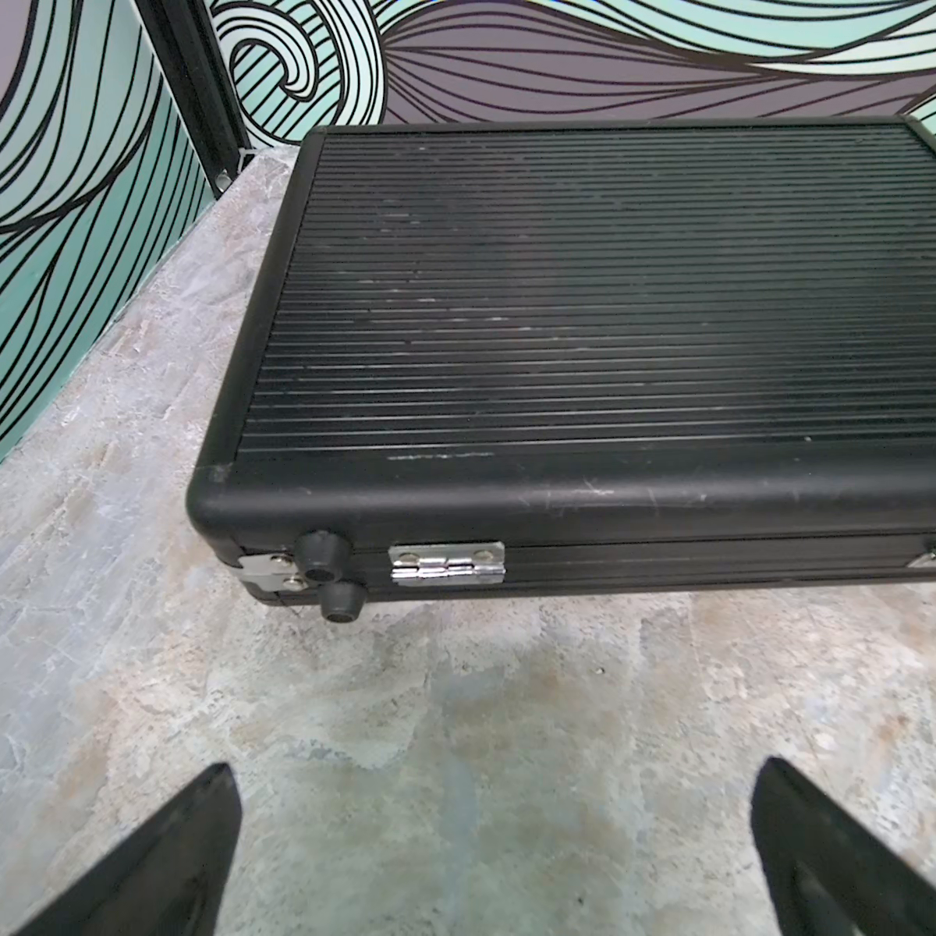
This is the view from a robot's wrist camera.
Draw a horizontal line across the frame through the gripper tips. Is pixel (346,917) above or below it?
below
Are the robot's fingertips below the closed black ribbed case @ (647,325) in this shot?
yes
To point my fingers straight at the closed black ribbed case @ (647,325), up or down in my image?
up
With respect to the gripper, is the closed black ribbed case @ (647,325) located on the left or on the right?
right
